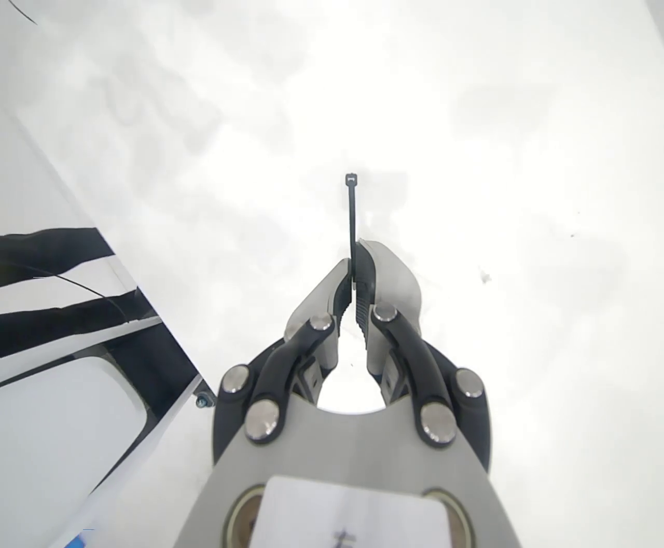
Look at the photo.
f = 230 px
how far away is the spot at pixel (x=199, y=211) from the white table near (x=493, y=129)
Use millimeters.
Around 334 mm.
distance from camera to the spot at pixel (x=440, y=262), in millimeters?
Around 243 mm.
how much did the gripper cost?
can't tell from the photo
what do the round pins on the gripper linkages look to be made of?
They look like shiny metal.
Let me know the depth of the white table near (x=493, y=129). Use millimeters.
Around 207 mm.
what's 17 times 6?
102
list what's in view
gripper, black zip tie, white surface, black and white items at left
